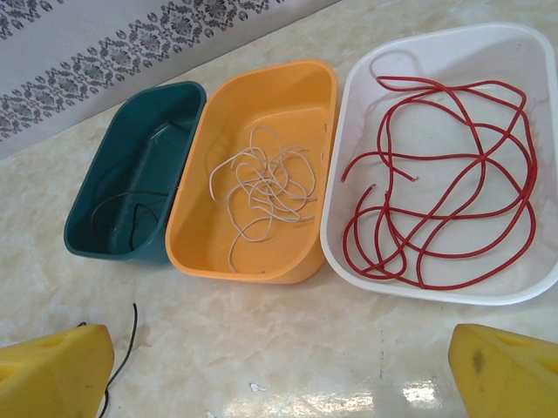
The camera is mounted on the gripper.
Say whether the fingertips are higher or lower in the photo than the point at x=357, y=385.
In the photo, the fingertips appear higher than the point at x=357, y=385.
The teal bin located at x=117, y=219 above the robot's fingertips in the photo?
Yes.
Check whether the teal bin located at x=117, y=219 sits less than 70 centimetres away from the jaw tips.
yes
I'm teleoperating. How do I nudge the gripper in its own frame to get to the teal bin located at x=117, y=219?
In the end effector's own frame, reaching the teal bin located at x=117, y=219 takes a move of 22.5 centimetres left, 14.3 centimetres down and 35.6 centimetres forward.
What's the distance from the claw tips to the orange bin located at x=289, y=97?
The fingertips are 36.5 centimetres from the orange bin located at x=289, y=97.
